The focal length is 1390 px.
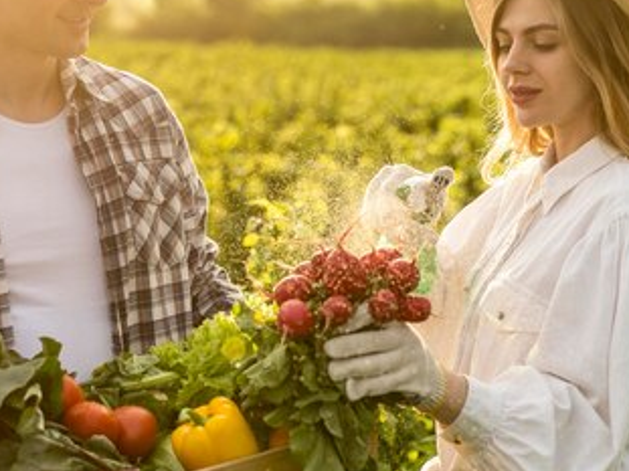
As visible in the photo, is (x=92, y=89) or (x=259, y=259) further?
(x=259, y=259)

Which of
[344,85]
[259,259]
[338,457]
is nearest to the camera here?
[338,457]

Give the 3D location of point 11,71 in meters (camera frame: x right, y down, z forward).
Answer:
(-0.57, -0.31, 2.60)

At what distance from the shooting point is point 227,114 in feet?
47.8

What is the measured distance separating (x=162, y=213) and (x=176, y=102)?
1423cm

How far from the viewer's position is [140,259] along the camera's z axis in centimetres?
268

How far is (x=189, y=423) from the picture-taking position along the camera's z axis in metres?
2.17

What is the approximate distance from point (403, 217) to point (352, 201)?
0.13 meters

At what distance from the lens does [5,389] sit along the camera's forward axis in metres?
1.96

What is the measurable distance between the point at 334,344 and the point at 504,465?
14.9 inches

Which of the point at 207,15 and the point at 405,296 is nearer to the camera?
the point at 405,296

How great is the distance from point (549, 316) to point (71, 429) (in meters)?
0.79

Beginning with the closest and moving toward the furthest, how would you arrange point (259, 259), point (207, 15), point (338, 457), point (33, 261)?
point (338, 457)
point (33, 261)
point (259, 259)
point (207, 15)

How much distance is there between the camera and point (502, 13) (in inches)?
98.6

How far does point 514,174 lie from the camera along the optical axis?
8.71 feet

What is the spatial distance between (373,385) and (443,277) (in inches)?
22.5

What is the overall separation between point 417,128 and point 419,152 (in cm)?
471

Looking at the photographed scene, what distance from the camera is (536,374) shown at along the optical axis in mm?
2257

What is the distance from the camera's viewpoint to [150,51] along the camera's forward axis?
125 feet

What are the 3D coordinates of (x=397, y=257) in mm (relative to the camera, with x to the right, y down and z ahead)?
(131, 35, 2212)

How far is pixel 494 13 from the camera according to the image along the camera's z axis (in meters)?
2.52

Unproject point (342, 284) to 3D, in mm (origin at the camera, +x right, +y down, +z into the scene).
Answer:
(43, 74, 2116)

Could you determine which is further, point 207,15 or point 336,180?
point 207,15
